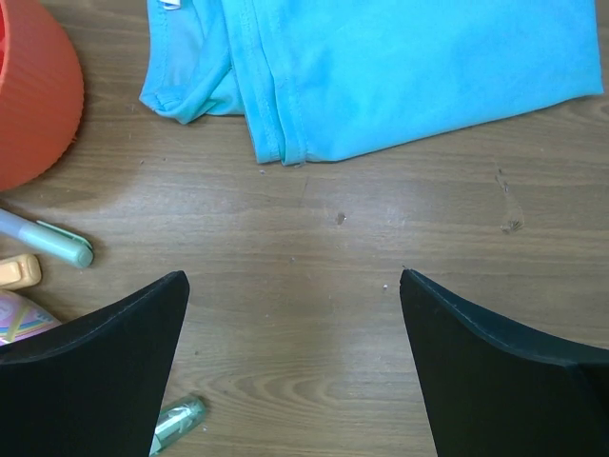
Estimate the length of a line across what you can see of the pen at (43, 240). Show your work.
True size ≈ 2.1 cm
Edges: (39, 251), (50, 224)
Size in pixels = sqrt((50 - 39)^2 + (251 - 224)^2) = 29 px
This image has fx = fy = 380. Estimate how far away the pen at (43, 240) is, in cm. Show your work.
Distance from the camera = focal length * true size / size in pixels = 380 * 2.1 / 29 = 27.5 cm
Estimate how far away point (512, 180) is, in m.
0.273
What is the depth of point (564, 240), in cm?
27.1
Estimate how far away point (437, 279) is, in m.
0.273
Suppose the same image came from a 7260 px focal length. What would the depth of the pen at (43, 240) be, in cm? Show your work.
Distance from the camera = focal length * true size / size in pixels = 7260 * 2.1 / 29 = 525.7 cm
